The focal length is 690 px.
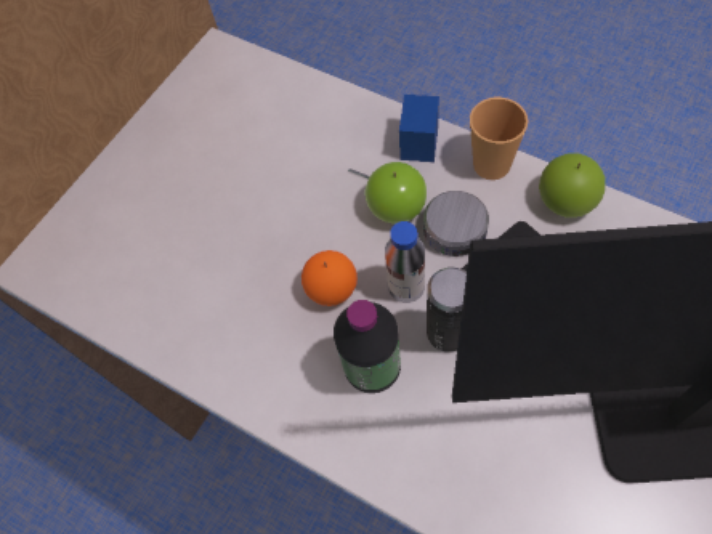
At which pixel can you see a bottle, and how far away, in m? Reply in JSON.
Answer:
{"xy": [368, 345], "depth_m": 0.718}

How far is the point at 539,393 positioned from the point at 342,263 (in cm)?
28.1

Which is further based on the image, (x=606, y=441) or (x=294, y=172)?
(x=294, y=172)

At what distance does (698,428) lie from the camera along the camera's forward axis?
0.768 metres

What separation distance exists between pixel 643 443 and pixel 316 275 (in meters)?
0.421

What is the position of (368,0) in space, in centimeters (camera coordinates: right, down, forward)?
(4.4, -93.8, 242.1)

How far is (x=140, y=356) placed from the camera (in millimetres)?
880

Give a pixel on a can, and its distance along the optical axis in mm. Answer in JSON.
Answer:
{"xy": [454, 222], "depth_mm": 887}

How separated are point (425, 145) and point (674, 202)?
1305 mm

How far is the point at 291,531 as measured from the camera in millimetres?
1652

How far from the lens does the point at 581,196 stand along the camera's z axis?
0.854 meters

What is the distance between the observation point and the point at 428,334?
832 mm

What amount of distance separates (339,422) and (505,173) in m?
0.406

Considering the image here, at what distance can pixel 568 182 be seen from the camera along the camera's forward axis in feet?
2.804

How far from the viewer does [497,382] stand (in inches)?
26.41

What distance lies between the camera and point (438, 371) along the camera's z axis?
83.6 cm

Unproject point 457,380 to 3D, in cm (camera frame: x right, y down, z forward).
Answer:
(9.8, 10.9, 66.0)

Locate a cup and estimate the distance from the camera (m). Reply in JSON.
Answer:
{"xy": [496, 127], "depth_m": 0.933}

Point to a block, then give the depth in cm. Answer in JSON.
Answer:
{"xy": [419, 127], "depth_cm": 92.0}
